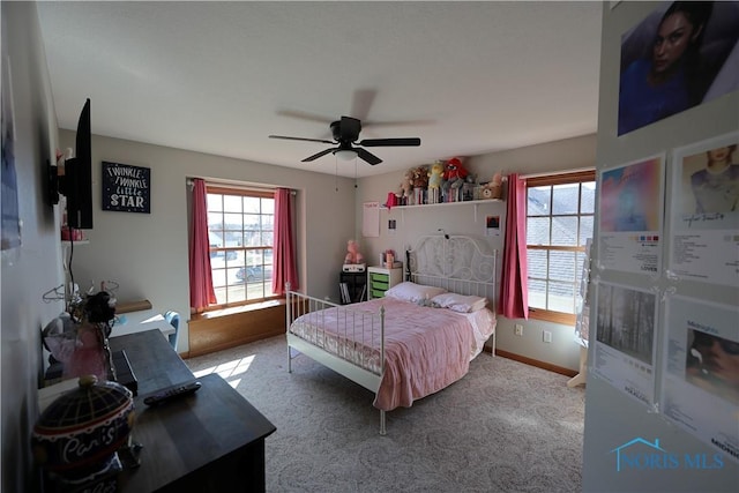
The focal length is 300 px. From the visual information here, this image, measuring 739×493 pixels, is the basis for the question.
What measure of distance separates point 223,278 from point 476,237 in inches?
132

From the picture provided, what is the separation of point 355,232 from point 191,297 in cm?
262

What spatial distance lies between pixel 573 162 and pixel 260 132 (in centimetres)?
306

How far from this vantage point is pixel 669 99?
0.72 meters

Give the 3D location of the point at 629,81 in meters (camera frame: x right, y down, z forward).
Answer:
(0.71, -0.45, 0.83)

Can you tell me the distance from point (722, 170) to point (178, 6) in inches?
72.9

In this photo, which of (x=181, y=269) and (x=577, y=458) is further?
(x=181, y=269)

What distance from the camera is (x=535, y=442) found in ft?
7.12

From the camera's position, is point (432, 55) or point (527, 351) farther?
point (527, 351)

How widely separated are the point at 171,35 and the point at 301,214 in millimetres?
3237

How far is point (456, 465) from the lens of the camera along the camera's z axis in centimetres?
196

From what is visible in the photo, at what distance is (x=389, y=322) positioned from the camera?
2963mm

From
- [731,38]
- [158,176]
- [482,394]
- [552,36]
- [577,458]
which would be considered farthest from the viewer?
[158,176]

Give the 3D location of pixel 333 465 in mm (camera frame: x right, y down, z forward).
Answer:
(-234, 1411, 1959)

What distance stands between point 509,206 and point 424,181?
47.0 inches

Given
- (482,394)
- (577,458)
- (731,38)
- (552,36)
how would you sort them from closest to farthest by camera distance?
1. (731,38)
2. (552,36)
3. (577,458)
4. (482,394)

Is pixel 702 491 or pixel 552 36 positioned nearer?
pixel 702 491

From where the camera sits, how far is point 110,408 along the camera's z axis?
707 millimetres

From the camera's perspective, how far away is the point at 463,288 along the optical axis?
12.7ft

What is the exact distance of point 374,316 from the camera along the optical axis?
3178mm

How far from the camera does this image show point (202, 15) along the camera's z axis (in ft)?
4.37

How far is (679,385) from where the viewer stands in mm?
686

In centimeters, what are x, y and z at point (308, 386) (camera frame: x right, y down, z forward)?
(-58, 134, 293)
